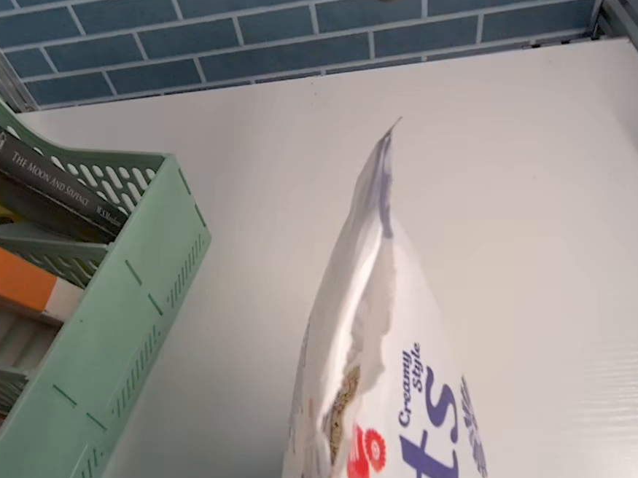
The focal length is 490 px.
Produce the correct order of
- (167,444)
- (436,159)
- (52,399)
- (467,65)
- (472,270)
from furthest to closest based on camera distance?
1. (467,65)
2. (436,159)
3. (472,270)
4. (167,444)
5. (52,399)

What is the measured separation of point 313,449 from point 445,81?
18.23 inches

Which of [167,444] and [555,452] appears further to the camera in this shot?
[167,444]

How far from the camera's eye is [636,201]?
36.7cm

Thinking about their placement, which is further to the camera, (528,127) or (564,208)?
(528,127)

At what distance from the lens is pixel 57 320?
0.27 metres

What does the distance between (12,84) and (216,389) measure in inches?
20.00

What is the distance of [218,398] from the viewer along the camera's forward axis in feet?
1.05

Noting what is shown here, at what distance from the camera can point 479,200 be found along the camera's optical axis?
38.8cm

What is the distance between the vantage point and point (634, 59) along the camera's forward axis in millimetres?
469

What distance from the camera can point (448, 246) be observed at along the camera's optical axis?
36.7 cm

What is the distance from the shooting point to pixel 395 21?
1.788ft

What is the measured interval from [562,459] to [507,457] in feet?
0.10

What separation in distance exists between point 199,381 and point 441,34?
0.44 meters

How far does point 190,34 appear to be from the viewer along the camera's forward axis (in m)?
0.56

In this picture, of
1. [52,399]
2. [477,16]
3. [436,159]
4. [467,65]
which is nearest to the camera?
[52,399]

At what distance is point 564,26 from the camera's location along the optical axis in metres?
0.55

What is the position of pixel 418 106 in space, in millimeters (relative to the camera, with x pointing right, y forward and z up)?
(96, 473, 119)

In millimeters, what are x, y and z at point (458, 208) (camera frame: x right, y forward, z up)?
(109, 388, 22)

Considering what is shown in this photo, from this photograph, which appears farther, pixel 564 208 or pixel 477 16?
pixel 477 16

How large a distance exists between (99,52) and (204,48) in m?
0.13

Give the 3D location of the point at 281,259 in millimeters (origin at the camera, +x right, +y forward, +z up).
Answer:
(-29, 381, -16)

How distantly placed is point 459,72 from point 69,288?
1.326 ft
